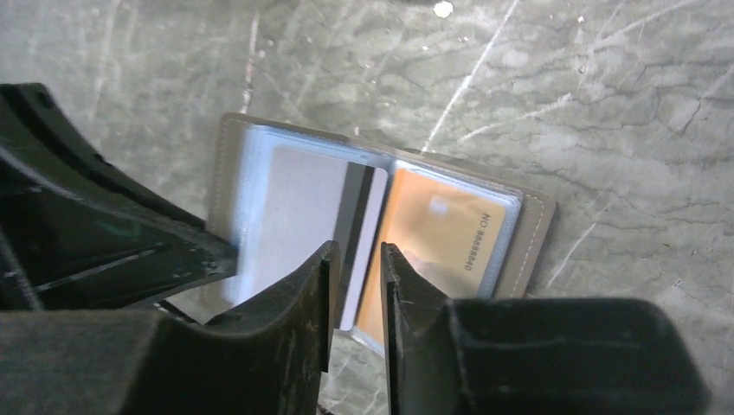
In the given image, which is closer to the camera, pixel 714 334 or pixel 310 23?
pixel 714 334

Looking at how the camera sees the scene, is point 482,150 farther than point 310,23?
No

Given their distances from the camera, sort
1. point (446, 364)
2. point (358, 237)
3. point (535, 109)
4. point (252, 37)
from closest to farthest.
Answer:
point (446, 364) → point (535, 109) → point (358, 237) → point (252, 37)

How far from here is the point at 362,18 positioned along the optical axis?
0.185 meters

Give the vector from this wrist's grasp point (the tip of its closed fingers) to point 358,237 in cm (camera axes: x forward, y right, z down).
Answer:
(3.3, -0.2, -0.3)

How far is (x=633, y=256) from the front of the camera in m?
0.138

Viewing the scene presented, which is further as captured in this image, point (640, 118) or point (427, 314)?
point (640, 118)

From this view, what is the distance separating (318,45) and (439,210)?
0.366 ft

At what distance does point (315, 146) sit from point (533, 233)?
0.101 meters

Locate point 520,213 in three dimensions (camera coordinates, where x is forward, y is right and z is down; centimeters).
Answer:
(15.5, 6.1, 0.3)

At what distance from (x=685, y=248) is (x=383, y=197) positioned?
0.116m

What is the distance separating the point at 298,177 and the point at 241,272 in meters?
0.058

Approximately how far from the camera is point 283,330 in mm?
67

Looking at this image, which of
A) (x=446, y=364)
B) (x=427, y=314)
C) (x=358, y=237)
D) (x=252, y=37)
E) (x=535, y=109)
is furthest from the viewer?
(x=252, y=37)

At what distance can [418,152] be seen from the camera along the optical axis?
0.579 ft

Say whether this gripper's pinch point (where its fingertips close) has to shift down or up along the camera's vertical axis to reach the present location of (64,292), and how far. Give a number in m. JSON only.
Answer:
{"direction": "down", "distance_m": 0.019}

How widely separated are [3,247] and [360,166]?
141 mm

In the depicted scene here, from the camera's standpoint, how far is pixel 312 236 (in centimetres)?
18.1

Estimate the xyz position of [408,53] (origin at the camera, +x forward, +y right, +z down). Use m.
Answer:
(0.175, 0.016, -0.071)

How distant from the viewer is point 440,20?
16.6 cm

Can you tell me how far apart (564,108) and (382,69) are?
0.277ft

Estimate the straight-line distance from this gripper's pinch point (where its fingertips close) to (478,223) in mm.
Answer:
51

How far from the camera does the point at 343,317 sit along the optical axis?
0.193 metres

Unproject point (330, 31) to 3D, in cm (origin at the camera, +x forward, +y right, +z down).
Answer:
(19.6, -2.3, -9.1)

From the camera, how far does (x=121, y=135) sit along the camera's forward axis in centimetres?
30.8

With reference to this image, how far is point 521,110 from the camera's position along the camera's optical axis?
0.500ft

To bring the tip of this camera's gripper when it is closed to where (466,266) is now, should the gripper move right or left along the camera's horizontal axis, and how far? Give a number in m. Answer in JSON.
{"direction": "right", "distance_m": 0.046}
